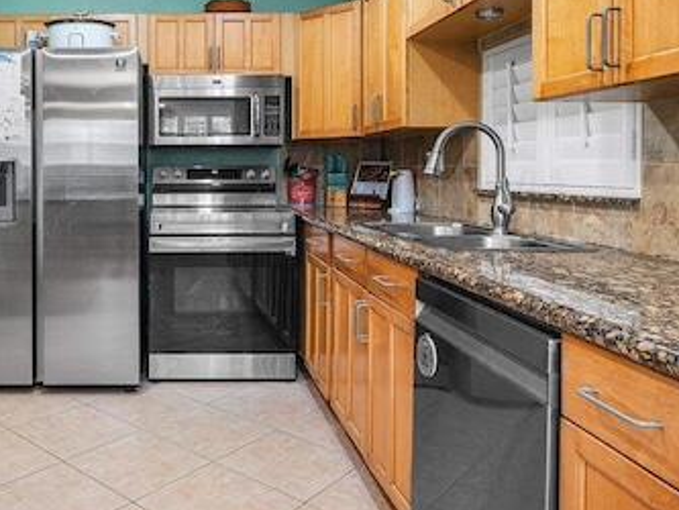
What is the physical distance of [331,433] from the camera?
2681 millimetres

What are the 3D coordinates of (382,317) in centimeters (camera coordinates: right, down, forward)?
(12, 20, 202)

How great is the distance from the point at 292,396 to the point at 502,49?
1.91 meters

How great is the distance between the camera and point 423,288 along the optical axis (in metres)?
1.64

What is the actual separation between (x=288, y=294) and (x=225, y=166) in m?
0.95

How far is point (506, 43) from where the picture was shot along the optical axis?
101 inches

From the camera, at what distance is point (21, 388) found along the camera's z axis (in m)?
2.92

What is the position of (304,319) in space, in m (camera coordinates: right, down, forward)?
(-0.21, 0.34, 3.24)

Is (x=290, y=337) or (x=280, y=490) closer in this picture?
(x=280, y=490)

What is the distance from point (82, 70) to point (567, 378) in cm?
263

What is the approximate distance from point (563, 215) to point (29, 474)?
86.2 inches

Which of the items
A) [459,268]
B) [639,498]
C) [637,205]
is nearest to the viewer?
[639,498]

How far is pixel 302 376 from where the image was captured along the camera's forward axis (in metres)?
3.40

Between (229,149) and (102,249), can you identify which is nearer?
(102,249)

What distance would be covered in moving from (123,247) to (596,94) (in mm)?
2203

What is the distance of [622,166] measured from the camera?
1.98 meters

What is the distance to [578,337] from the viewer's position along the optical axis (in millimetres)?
1078

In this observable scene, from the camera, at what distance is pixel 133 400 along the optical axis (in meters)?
2.89

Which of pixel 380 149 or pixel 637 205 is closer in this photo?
pixel 637 205

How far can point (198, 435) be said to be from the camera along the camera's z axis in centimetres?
255

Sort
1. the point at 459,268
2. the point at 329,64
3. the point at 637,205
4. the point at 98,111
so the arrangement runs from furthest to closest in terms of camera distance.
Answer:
the point at 329,64
the point at 98,111
the point at 637,205
the point at 459,268

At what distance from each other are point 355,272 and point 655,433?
4.71 ft

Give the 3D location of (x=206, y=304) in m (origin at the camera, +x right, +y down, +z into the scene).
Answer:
(-0.73, 0.27, 3.12)
